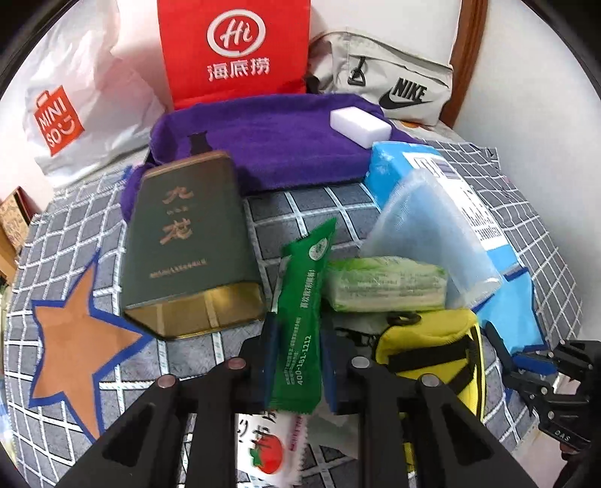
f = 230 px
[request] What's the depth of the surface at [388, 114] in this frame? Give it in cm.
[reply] Approximately 35.9 cm.
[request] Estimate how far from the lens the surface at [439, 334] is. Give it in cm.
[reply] Approximately 9.5 cm.
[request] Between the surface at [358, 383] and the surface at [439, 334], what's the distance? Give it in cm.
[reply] Approximately 5.6 cm.
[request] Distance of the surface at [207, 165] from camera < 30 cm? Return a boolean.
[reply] True
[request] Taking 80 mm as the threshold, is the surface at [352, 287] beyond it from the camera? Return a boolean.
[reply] True
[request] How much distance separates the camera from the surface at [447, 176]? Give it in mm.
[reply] Approximately 170 mm.
